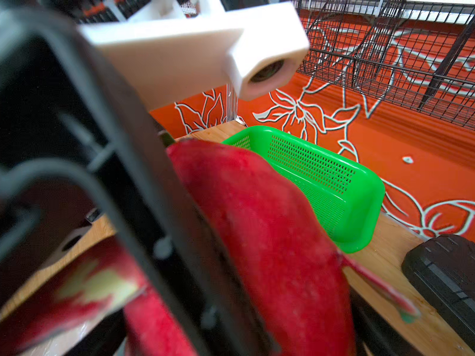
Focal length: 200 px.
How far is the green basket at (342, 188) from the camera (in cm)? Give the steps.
Physical size ≈ 37.8 cm
Edge pixels: (263, 126), (374, 226)
Apparent size = √((374 − 263)² + (226 − 126)²) = 149 px
Distance = focal length × physical size ÷ apparent size = 200 × 37.8 ÷ 149 = 50.7 cm
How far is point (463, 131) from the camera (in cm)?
37.8
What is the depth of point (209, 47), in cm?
7.3
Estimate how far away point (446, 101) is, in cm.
34.1
